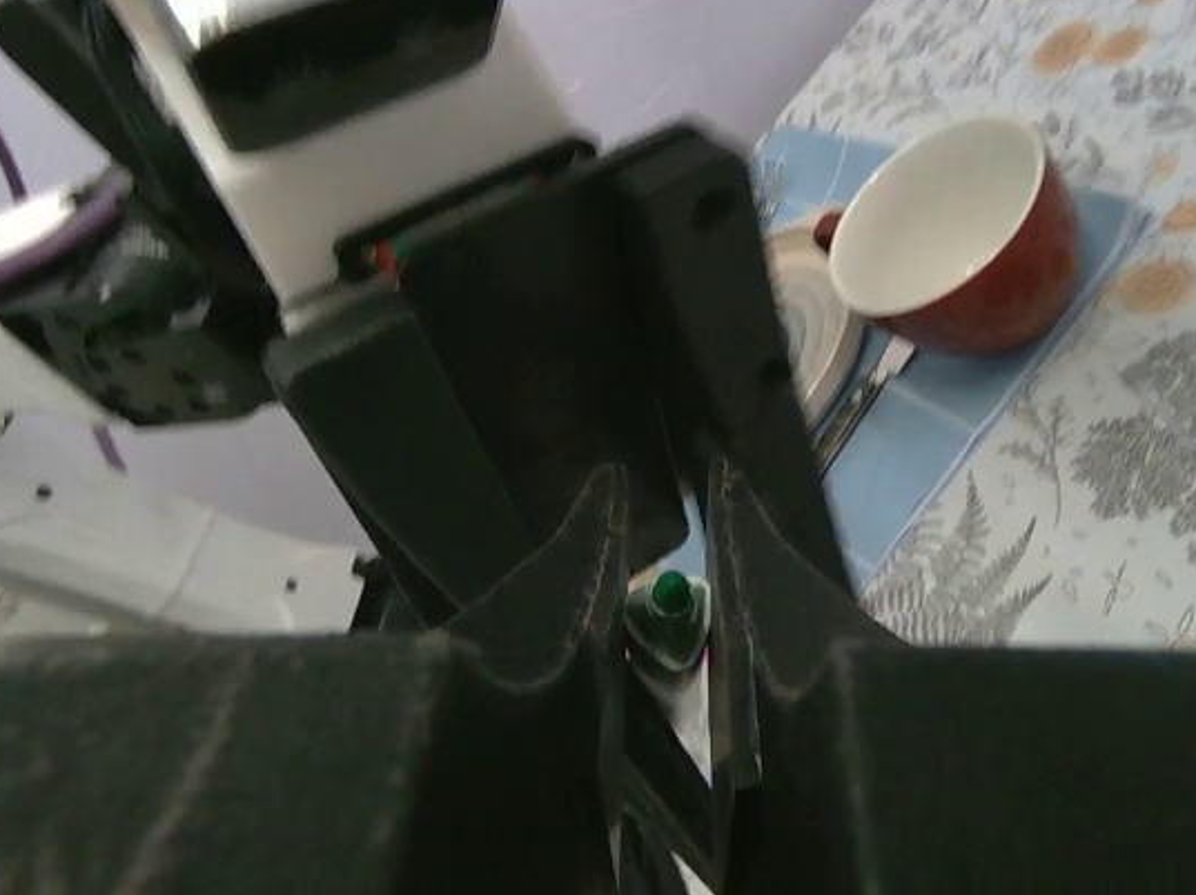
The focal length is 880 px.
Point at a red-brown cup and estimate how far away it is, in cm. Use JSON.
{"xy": [952, 250], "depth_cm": 44.8}
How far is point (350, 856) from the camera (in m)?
0.031
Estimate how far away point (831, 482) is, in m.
0.471
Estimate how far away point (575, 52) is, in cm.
70.1
